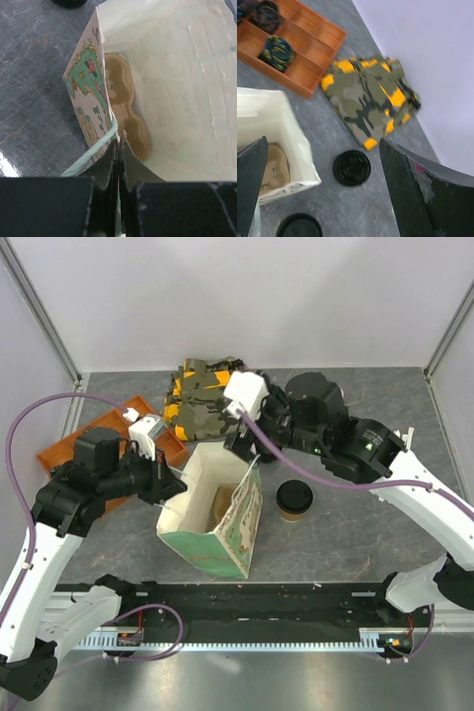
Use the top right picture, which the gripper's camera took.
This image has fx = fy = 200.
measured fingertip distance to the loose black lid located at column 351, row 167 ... 0.386 meters
